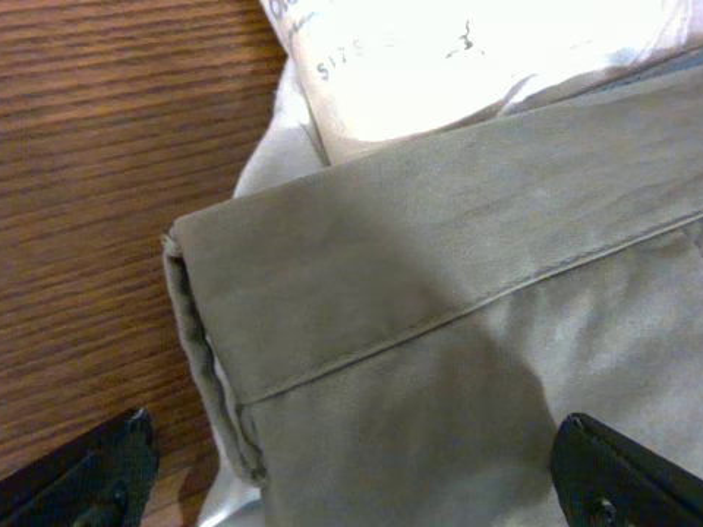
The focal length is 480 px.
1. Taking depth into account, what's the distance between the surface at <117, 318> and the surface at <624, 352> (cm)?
10.9 centimetres.
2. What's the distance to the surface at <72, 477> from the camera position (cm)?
6.8 centimetres.
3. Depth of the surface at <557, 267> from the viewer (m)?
0.103 metres.
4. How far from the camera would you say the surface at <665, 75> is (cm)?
11.8 centimetres.
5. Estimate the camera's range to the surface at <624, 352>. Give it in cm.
10.3 centimetres.
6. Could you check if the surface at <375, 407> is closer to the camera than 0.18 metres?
Yep.
